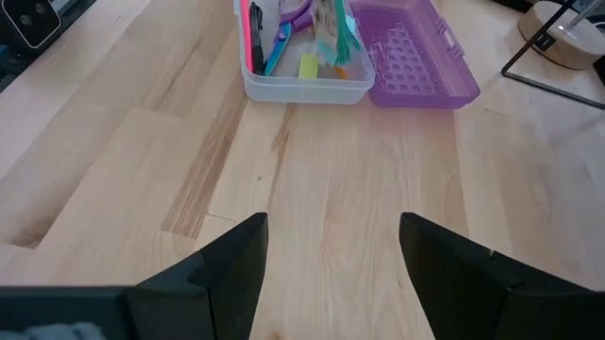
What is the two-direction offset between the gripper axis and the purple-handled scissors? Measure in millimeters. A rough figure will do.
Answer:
left by 19, up by 97
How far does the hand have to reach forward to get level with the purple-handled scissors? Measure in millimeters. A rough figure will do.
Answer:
297
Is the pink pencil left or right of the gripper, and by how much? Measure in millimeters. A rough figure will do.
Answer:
left by 68
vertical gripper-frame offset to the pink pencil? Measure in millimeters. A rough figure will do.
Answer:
up by 59
